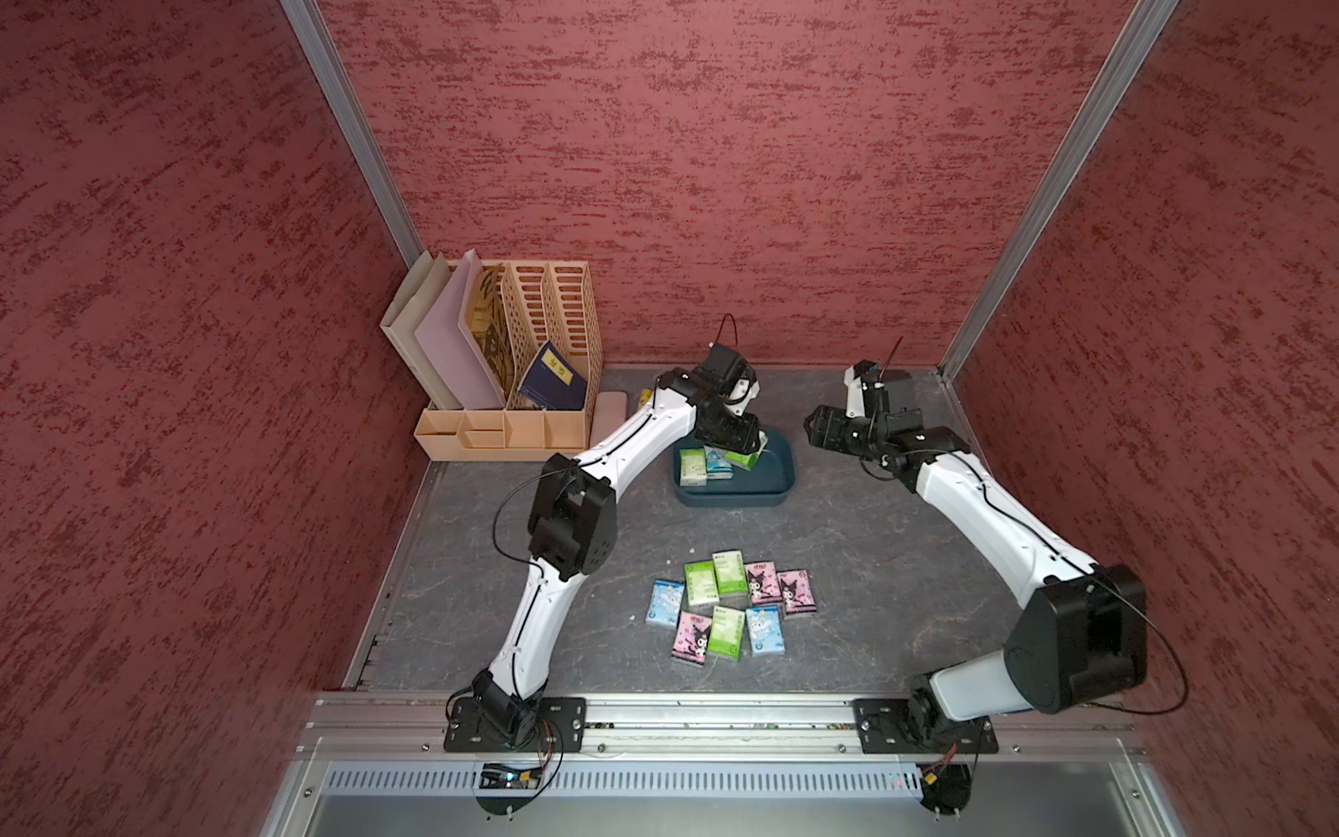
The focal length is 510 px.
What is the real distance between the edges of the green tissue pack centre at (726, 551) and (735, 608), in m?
0.097
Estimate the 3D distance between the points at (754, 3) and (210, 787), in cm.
122.5
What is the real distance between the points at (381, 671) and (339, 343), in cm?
53.2
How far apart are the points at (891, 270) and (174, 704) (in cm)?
127.7
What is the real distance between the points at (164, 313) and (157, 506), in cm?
20.6
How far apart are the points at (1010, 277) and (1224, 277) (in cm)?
42.5
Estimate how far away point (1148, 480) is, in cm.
73.7
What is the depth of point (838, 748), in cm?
74.5
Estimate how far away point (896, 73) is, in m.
0.779
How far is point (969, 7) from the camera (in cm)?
71.8
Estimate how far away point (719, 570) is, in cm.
88.7
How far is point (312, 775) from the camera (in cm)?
72.1
